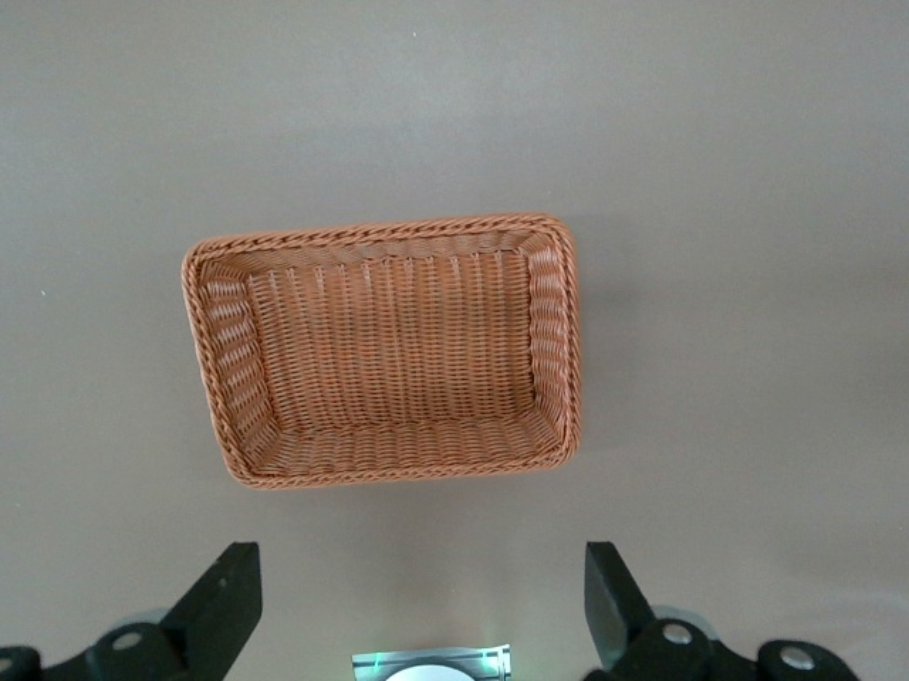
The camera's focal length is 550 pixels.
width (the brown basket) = 239 mm
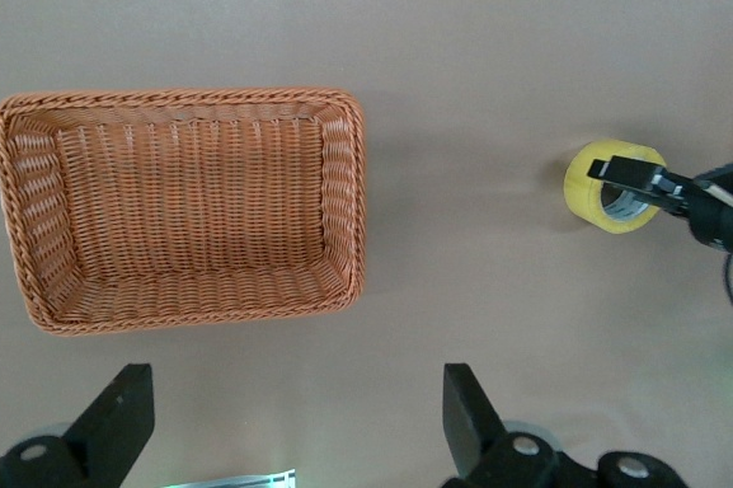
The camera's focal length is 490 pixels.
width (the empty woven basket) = 239 mm
